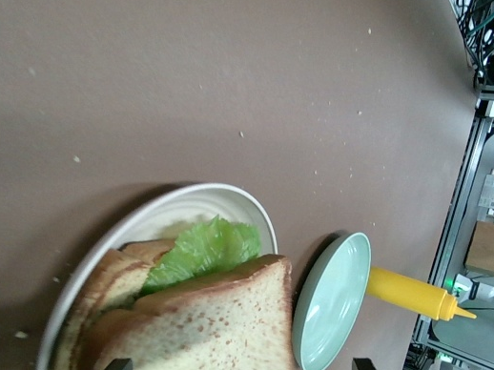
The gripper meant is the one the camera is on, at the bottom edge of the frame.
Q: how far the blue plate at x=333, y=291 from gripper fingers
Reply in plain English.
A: My estimate: 38.0 cm.
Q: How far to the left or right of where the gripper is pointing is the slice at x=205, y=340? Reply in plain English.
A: 2.5 cm to the left.
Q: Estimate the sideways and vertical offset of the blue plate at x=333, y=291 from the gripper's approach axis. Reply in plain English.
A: The gripper should go 10.4 cm to the right and 6.3 cm down.
